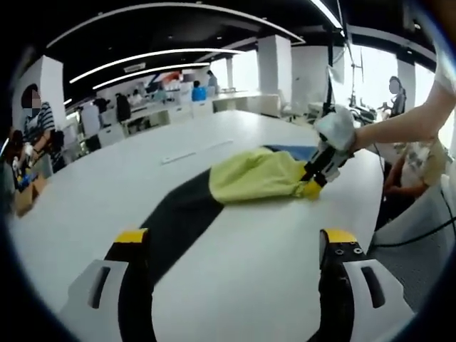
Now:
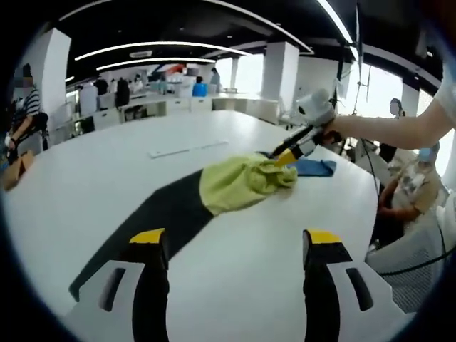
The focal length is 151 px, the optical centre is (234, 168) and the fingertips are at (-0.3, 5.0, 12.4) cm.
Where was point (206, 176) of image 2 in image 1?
[215, 174]
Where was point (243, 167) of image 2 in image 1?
[251, 161]
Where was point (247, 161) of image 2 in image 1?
[254, 155]
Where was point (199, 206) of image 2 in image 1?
[210, 203]
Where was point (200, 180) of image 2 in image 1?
[209, 178]
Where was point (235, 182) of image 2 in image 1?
[244, 176]
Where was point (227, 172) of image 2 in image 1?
[235, 167]
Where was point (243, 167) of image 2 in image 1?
[251, 162]
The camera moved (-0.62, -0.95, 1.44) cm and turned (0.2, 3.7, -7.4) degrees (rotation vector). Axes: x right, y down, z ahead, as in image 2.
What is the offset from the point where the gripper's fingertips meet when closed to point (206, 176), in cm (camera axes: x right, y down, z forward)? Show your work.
In image 1: (215, 174)
Lens distortion: small
Corrected for the turn = (215, 174) rotated by (-0.2, -3.7, 7.4) degrees = (204, 171)
Disparity in y = 171 − 176 = -5 px, too small to triangulate
Estimated depth ≈ 34.7 cm
Right of the camera = (x − centre x) × depth ÷ focal length = (206 − 234) × 34.7 ÷ 151 = -6.4 cm
Down from the camera = (y − centre y) × depth ÷ focal length = (176 − 168) × 34.7 ÷ 151 = 1.8 cm
From the fingertips = (right, down, depth) − fingertips = (-6.4, 1.8, 34.7) − (-0.3, 5.0, 12.4) = (-6.1, -3.2, 22.3) cm
Is that point where the fingertips would close? no
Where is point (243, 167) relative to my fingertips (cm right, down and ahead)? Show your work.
In image 1: (251, 161)
Lens distortion: small
Corrected for the turn = (251, 161) rotated by (-0.2, -3.7, 7.4) degrees = (242, 163)
Disparity in y = 163 − 167 = -4 px, too small to triangulate
Estimated depth ≈ 36.4 cm
Right of the camera = (x − centre x) × depth ÷ focal length = (243 − 234) × 36.4 ÷ 151 = 2.2 cm
Down from the camera = (y − centre y) × depth ÷ focal length = (167 − 168) × 36.4 ÷ 151 = -0.2 cm
From the fingertips = (right, down, depth) − fingertips = (2.2, -0.2, 36.4) − (-0.3, 5.0, 12.4) = (2.5, -5.2, 24.0) cm
Is that point where the fingertips would close? no
